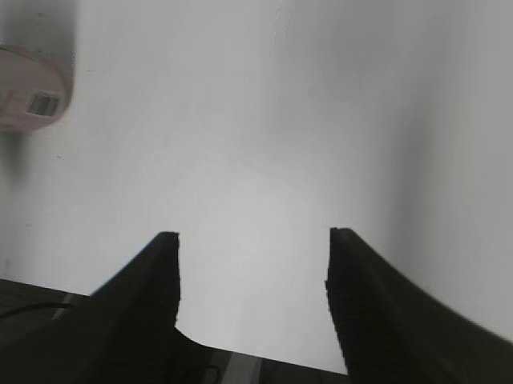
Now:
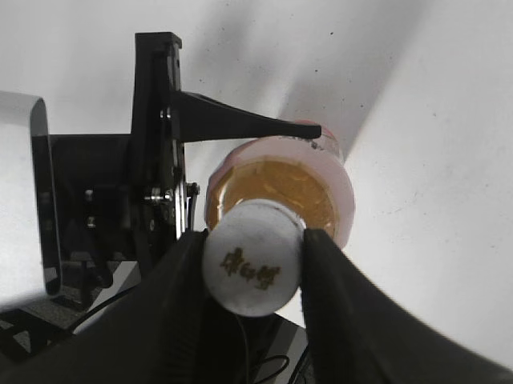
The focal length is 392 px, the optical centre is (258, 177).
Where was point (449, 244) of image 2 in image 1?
[201, 165]
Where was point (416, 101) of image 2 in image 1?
[121, 42]
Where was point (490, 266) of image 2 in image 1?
[243, 173]
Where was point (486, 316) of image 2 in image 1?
[260, 223]
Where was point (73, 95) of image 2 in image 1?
out of view
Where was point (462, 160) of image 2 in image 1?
[180, 83]
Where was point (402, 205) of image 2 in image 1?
[149, 142]
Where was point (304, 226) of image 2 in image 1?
moved
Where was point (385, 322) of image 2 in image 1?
on the gripper
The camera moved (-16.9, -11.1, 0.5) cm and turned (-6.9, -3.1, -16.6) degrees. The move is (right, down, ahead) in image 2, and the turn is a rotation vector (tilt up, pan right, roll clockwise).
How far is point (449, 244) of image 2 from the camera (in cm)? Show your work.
Same point in image 1: (201, 165)
Lens distortion: small
Without the rotation = (201, 165) rotated by (6.9, 3.1, 16.6) degrees = (234, 105)
Disparity in x = 234 − 449 = -215 px
Pixels from centre = 234 − 258 = -24 px
Depth = (focal length × move right − pixels from centre × move ahead) / disparity = (392 × (-16.9) − (-24) × 0.5) / (-215) = (-6624.8 − (-12)) / (-215) = -6612.8 / (-215) = 30.8 cm
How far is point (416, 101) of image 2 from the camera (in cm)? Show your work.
Same point in image 1: (121, 42)
Lens distortion: small
Without the rotation = (121, 42) rotated by (6.9, 3.1, 16.6) degrees = (190, -43)
Disparity in x = 190 − 416 = -226 px
Pixels from centre = 190 − 258 = -68 px
Depth = (focal length × move right − pixels from centre × move ahead) / disparity = (392 × (-16.9) − (-68) × 0.5) / (-226) = (-6624.8 − (-34)) / (-226) = -6590.8 / (-226) = 29.2 cm
